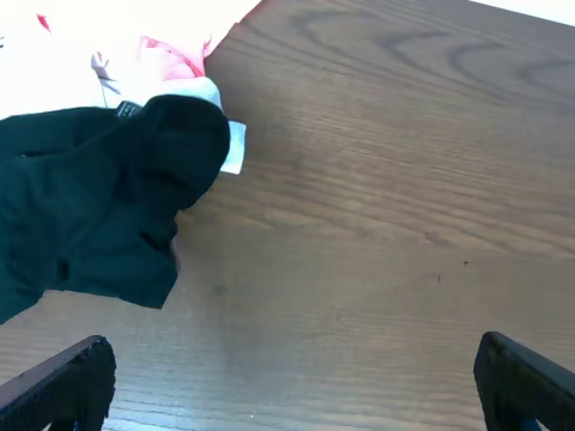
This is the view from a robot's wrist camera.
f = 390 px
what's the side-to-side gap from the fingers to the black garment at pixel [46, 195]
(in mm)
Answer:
183 to the left
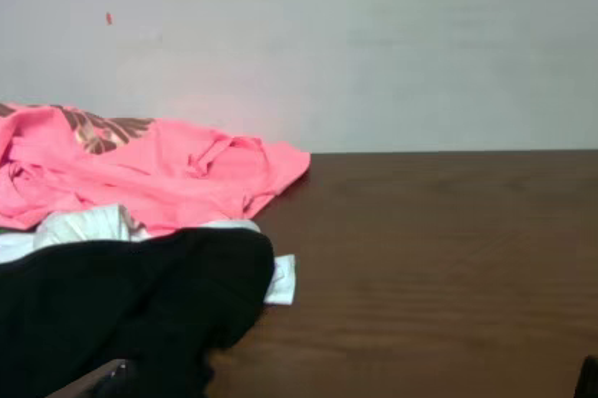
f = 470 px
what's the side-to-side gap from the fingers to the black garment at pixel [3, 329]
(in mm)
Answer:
195 to the left
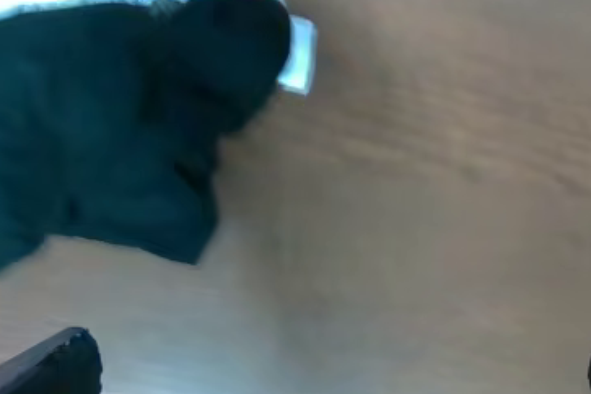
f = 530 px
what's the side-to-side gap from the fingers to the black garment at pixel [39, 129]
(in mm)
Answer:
169 to the left
